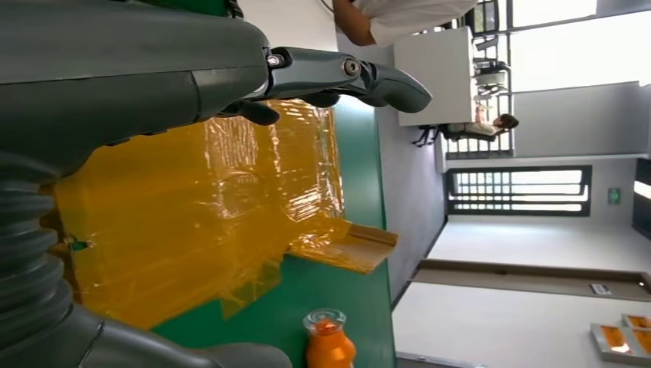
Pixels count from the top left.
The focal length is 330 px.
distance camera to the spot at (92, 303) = 247 mm
